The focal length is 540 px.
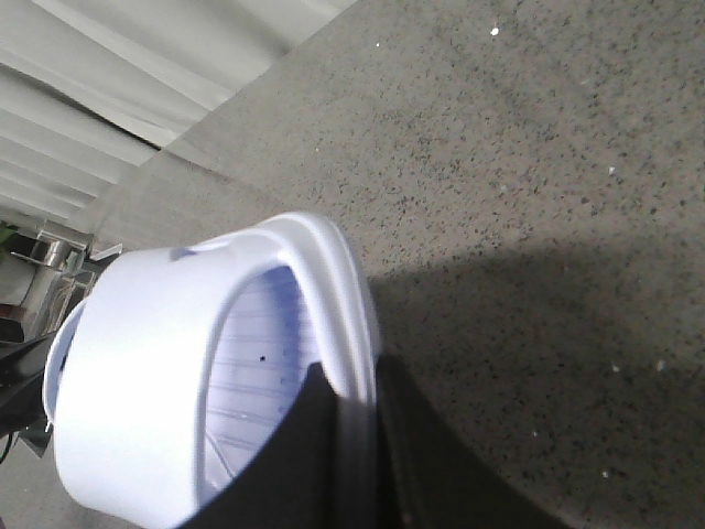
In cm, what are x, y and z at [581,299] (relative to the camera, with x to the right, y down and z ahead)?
(9.3, 1.9, 22.4)

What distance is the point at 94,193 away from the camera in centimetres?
125.4

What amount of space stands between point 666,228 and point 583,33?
0.417 feet

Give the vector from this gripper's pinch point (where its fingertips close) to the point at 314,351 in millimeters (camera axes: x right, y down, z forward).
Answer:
(-13, -4, 38)

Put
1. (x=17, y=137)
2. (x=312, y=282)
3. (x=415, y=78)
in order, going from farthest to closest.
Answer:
(x=17, y=137) > (x=415, y=78) > (x=312, y=282)

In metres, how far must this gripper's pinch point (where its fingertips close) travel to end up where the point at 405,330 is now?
0.181

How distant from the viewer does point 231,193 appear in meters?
0.591

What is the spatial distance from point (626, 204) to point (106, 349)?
0.657 feet

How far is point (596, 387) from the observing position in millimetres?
205

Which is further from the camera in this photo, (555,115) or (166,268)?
(555,115)

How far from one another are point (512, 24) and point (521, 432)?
0.238m

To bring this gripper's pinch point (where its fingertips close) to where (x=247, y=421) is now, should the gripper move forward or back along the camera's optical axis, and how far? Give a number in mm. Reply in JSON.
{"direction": "forward", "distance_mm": 43}

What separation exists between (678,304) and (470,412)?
96 mm

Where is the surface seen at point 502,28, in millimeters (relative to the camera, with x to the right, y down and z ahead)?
(90, -138, 334)

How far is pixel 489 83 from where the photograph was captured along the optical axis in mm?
324

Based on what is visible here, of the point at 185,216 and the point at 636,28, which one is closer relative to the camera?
the point at 636,28

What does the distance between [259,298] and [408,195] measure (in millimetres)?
198

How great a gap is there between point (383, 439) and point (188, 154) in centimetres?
77.4

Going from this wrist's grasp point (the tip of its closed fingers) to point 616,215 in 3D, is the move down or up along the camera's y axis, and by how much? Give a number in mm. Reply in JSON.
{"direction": "up", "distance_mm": 47}

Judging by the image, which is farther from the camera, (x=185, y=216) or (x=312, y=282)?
(x=185, y=216)

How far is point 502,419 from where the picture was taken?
0.753 ft

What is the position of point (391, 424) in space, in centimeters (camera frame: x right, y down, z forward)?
(0.5, 2.7, 8.5)

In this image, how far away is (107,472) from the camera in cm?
13.1

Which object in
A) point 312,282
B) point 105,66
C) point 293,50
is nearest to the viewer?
point 312,282

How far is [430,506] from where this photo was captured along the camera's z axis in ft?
0.208

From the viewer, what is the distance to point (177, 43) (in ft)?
2.152

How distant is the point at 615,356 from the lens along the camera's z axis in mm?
204
